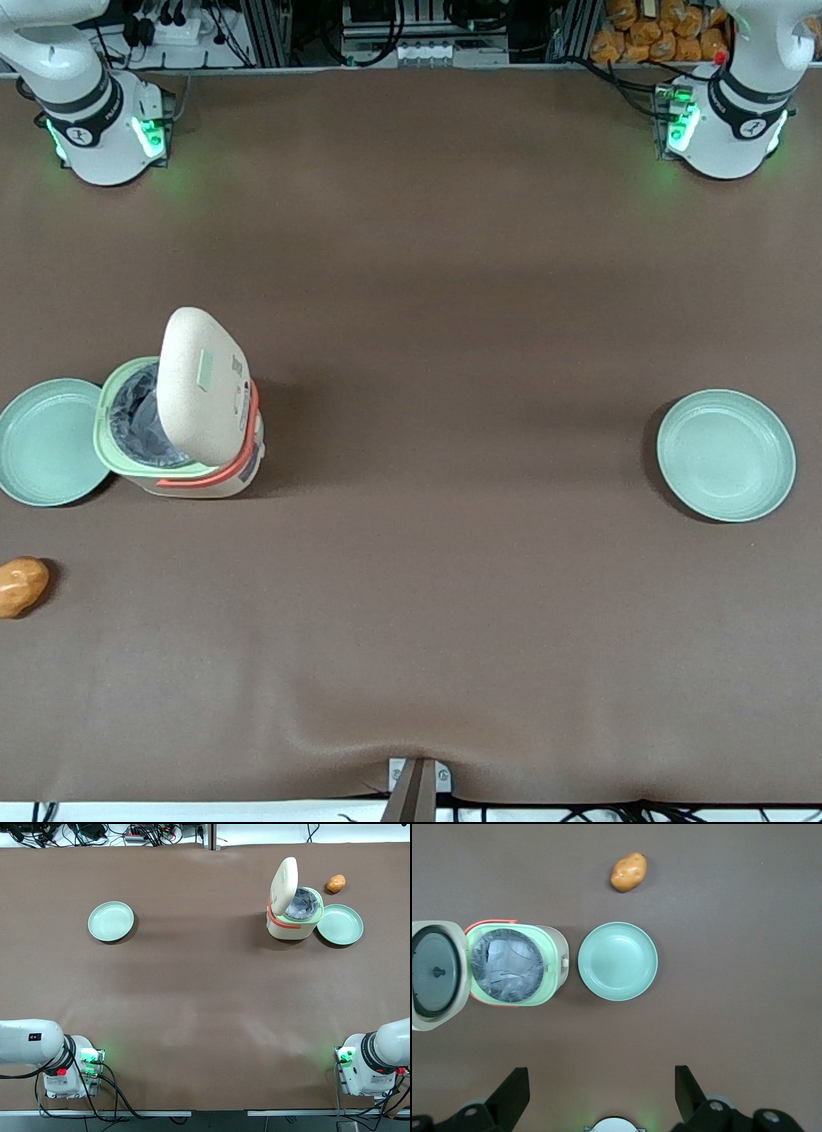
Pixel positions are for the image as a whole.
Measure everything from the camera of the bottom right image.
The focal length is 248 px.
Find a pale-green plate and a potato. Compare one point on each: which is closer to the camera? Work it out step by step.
Pale-green plate: pixel (617, 960), depth ≈ 63.1 cm
Potato: pixel (629, 872), depth ≈ 54.5 cm
Depths: 54.5 < 63.1
Closer to the camera: potato
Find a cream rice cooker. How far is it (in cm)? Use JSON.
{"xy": [515, 968], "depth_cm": 46.1}
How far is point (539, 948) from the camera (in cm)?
46.2
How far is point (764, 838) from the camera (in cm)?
57.4
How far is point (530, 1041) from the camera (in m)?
0.690
